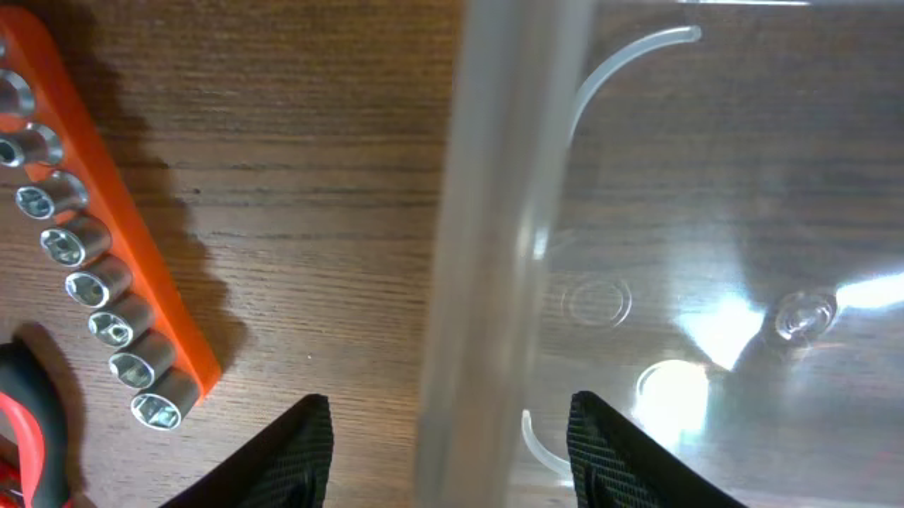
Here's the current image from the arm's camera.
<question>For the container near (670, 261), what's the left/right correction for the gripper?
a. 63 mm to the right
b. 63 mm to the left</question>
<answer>a. 63 mm to the right</answer>
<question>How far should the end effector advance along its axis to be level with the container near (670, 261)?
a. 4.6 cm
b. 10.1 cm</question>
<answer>a. 4.6 cm</answer>
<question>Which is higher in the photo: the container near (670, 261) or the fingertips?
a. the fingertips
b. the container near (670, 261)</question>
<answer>b. the container near (670, 261)</answer>
